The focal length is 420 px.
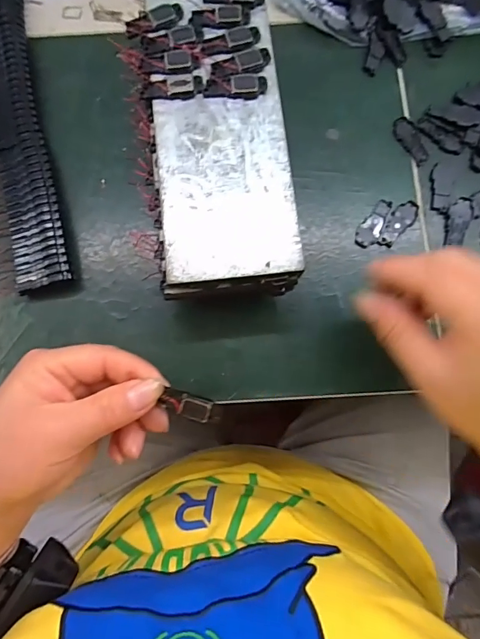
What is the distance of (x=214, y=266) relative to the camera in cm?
24.0

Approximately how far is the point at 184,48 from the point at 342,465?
43.5 centimetres

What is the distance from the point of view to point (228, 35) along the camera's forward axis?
258 millimetres

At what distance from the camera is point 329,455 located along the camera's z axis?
1.622 feet

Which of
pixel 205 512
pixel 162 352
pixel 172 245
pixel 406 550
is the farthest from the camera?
pixel 406 550

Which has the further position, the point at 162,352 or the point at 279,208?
the point at 162,352

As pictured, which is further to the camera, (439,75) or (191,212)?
(439,75)

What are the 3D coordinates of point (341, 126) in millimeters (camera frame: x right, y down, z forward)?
(77, -149, 317)

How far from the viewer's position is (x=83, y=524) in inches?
17.75

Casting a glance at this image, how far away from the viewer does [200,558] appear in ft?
0.86

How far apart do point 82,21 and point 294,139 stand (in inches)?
7.91

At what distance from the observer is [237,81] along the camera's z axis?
0.25 m

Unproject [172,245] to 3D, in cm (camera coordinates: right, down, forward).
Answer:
(-3.9, -4.3, 24.0)

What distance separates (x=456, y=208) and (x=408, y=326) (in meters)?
0.14

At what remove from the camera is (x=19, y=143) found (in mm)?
294

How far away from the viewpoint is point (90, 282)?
0.29m

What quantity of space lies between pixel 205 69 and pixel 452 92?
0.20 metres

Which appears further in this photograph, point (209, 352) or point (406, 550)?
point (406, 550)

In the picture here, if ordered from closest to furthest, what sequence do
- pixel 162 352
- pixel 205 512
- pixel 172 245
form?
pixel 172 245
pixel 162 352
pixel 205 512

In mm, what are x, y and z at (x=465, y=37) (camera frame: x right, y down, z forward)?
(179, -226, 329)

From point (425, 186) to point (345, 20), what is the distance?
0.14 m

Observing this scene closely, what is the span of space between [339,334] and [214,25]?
218 mm

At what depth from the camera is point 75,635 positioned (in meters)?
0.21
